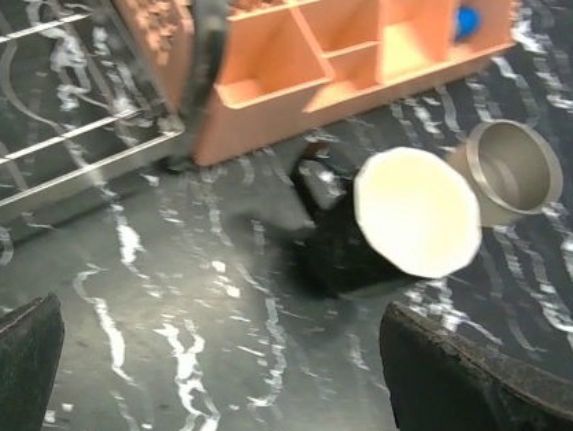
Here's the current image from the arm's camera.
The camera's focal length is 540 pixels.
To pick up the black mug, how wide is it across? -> 108 millimeters.
